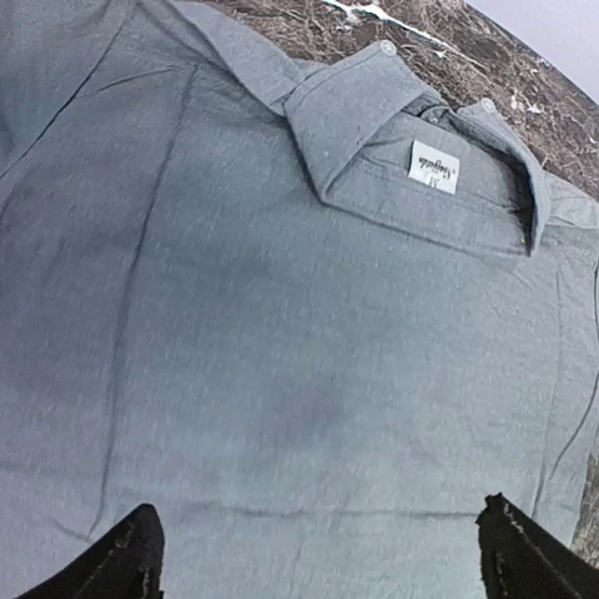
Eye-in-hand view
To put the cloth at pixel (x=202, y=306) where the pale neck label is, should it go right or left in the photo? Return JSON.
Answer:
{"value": "right"}
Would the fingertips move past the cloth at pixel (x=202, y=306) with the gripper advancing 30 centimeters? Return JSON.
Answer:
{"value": true}
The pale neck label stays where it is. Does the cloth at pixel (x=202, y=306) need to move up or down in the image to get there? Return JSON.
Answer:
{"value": "up"}
